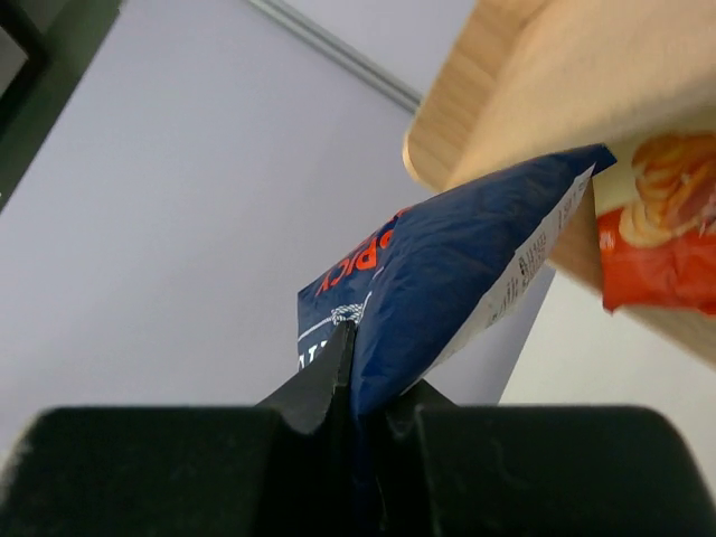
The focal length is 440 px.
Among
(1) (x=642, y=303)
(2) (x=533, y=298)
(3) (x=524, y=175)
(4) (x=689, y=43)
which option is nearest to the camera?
(3) (x=524, y=175)

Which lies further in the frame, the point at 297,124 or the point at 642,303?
the point at 297,124

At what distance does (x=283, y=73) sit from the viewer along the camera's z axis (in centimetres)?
80.2

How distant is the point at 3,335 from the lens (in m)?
0.692

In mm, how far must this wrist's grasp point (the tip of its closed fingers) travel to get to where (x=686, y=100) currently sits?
173

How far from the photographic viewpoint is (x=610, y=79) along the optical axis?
23.2cm

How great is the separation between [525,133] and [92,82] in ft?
2.443

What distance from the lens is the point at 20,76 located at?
2.037 meters

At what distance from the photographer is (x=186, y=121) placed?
761mm

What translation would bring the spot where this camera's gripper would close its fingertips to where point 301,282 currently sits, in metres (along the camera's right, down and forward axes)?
(-0.110, -0.003, 0.655)

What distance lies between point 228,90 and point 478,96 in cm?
53.3

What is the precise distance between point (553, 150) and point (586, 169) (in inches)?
6.03

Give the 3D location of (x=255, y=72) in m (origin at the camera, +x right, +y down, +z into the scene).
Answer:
(-0.194, -0.365, 0.789)

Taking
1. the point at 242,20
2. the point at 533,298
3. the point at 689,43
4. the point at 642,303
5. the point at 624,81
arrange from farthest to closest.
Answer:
1. the point at 533,298
2. the point at 242,20
3. the point at 642,303
4. the point at 624,81
5. the point at 689,43

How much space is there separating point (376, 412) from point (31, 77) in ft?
8.837

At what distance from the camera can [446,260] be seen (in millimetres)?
105

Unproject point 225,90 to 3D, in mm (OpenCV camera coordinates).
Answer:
(-245, -327, 777)

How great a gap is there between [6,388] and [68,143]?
1.339ft

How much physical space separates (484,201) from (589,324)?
2.399 ft

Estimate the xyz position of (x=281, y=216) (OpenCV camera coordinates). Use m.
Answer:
(-0.147, -0.103, 0.797)

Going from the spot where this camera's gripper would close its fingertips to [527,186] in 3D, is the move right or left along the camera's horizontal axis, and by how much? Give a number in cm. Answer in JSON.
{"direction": "right", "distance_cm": 4.7}

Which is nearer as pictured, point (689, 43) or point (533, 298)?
point (689, 43)

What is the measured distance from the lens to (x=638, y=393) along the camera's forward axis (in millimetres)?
604

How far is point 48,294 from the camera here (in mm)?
707

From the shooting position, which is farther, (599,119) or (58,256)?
(58,256)

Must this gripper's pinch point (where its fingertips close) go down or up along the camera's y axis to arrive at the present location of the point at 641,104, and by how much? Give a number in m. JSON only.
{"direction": "up", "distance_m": 0.098}

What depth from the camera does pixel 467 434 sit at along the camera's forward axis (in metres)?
0.032
